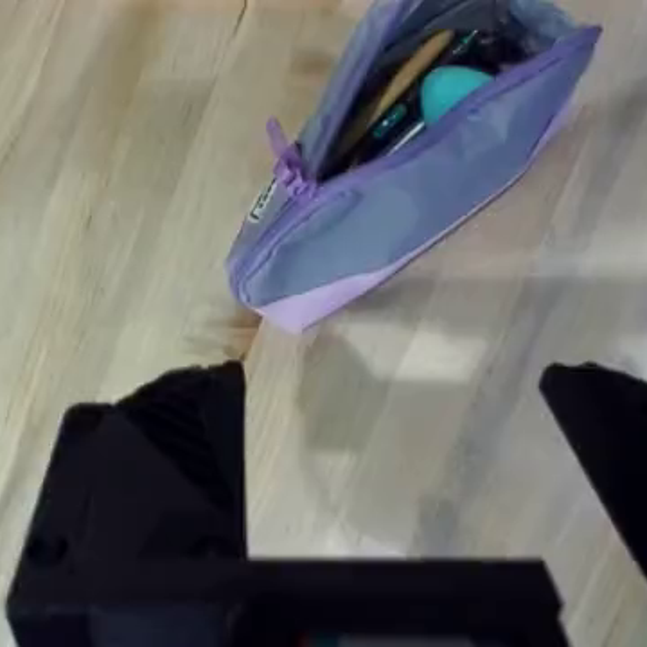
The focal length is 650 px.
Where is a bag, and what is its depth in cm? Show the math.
Location: (342, 227)
Endpoints: (330, 84), (475, 213)
Size in the image = √((475 - 330)² + (213 - 84)²) = 194 px
True size ≈ 9.9 cm
Depth = focal length · true size / size in the image = 650 · 9.9 / 194 = 33.2 cm
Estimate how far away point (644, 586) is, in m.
0.352
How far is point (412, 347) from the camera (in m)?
0.391
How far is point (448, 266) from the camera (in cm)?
38.6
